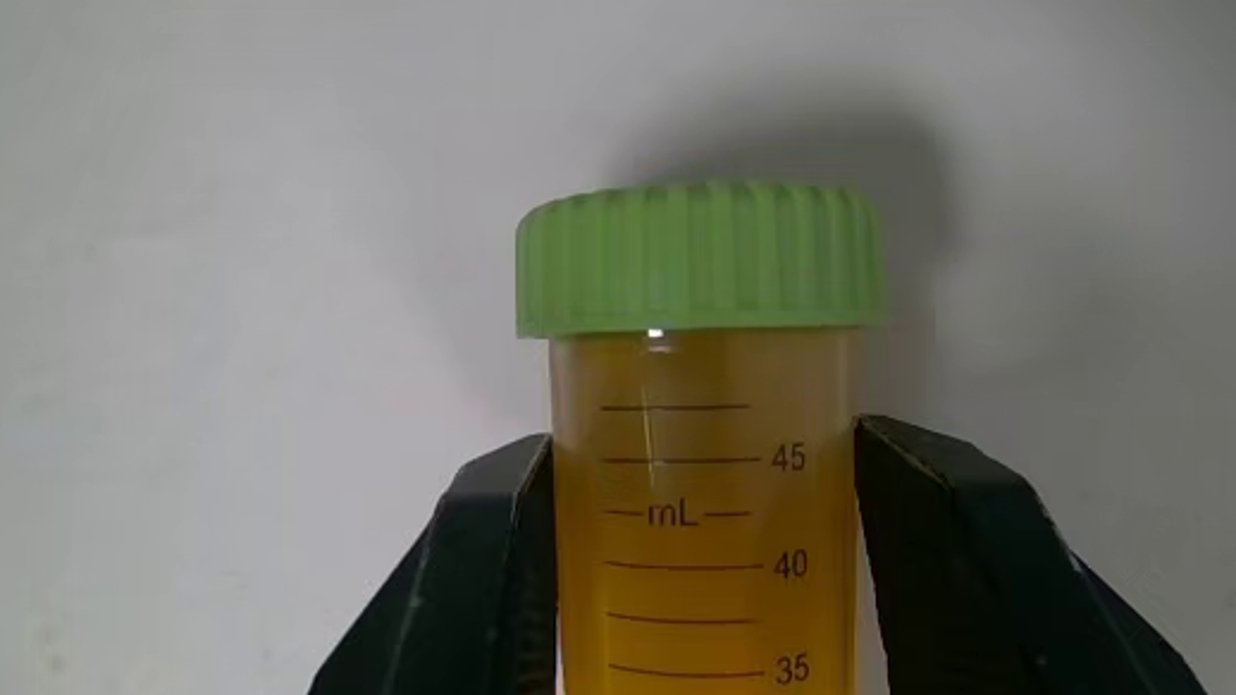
Q1. Does the green cap located at 686,256 measure more than 2.6 cm in width?
A1. no

Q2. where is the yellow tube located at 707,521 relative to the green cap located at 686,256 in camera left/right, up/down, forward/back terms? (in centimetres)
A2. 0.2 cm right, then 2.3 cm down, then 0.4 cm forward

